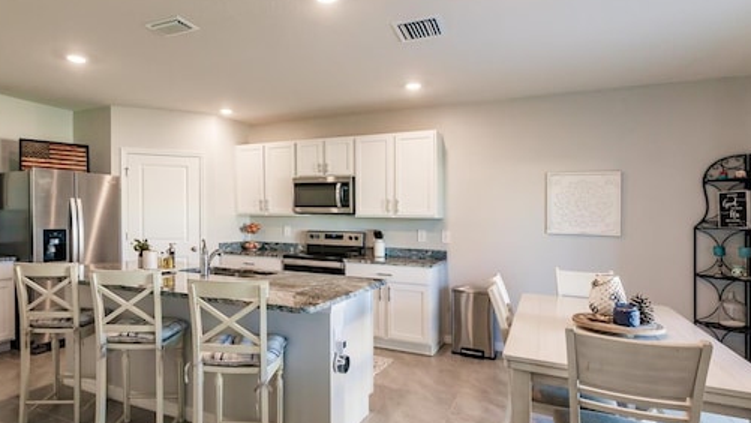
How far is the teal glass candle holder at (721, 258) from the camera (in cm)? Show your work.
Edges: (717, 243), (724, 276)
Actual span ≈ 28.6 cm
Apparent span = √((724 - 717)² + (276 - 243)²) = 34 px
Focal length ≈ 450 px
Depth = focal length · actual span / apparent span = 450 · 28.6 / 34 = 378.5 cm
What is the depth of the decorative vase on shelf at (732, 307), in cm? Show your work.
Edges: (731, 291), (731, 326)
Actual span ≈ 29.4 cm
Apparent span = 326 - 291 = 35 px
Depth = focal length · actual span / apparent span = 450 · 29.4 / 35 = 378.0 cm
